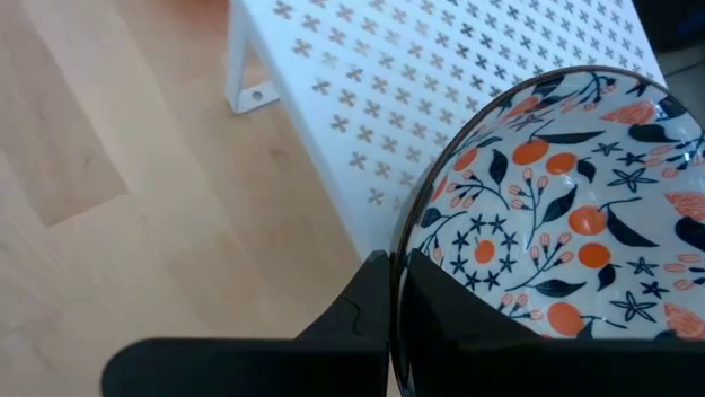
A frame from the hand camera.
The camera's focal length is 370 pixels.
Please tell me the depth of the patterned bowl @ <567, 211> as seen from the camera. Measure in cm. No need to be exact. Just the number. 14
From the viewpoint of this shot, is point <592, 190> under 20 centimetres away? Yes
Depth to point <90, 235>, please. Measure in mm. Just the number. 225
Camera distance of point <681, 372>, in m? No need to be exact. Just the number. 0.03
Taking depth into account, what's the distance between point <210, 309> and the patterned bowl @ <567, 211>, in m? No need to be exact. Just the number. 0.22
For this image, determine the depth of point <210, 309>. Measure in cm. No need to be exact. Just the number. 24
